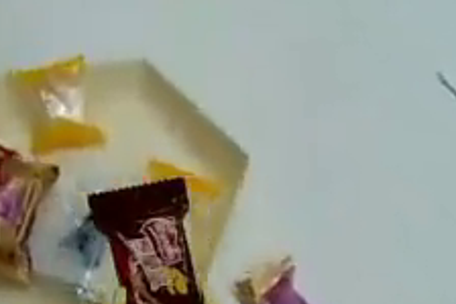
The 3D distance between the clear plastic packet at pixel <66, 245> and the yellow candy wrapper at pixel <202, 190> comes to 9.1 centimeters.
